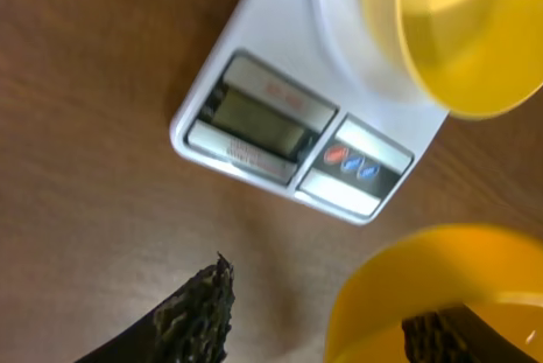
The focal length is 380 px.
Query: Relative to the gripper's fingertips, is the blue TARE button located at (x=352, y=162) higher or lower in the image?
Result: Higher
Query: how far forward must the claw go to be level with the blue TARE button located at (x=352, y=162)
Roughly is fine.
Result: 6 inches
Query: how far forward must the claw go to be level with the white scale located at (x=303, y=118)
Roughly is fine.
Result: 5 inches
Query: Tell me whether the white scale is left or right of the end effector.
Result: Left
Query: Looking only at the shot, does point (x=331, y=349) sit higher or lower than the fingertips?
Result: Lower
